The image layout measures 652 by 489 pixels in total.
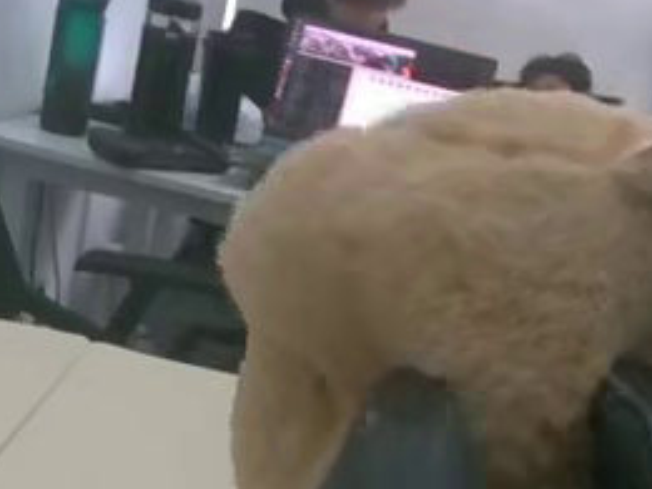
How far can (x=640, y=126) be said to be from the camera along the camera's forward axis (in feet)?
0.33

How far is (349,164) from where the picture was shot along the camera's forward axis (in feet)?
0.34

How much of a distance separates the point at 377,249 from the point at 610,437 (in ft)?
0.09

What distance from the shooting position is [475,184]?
0.10 metres

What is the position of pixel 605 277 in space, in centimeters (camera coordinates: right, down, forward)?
(2.6, 0.3, 9.2)

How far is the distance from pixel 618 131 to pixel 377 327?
1.31 inches

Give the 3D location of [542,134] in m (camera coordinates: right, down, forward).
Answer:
(0.023, -0.012, 0.104)

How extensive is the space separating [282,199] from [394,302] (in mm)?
19

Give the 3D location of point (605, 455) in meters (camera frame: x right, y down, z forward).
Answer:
(0.023, 0.018, 0.080)

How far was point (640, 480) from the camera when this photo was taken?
0.07m

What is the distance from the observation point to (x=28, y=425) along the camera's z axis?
55.9 cm

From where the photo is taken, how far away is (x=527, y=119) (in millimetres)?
106

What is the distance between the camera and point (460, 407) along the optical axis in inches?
3.29

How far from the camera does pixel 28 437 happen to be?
0.55m

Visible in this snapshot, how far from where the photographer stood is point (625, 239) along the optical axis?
3.68 inches

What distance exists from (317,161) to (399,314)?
0.072 feet
